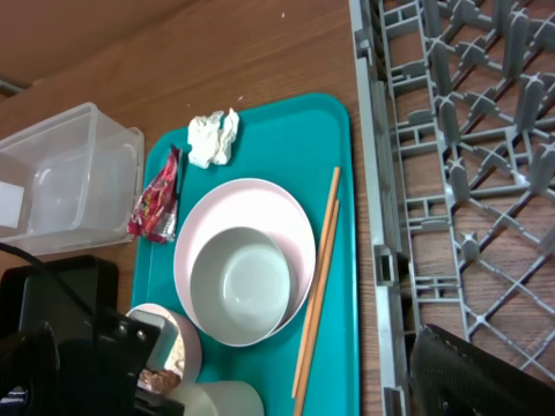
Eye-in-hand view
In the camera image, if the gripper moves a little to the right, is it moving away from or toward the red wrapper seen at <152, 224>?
Away from

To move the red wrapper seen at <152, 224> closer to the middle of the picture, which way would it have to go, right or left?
Right

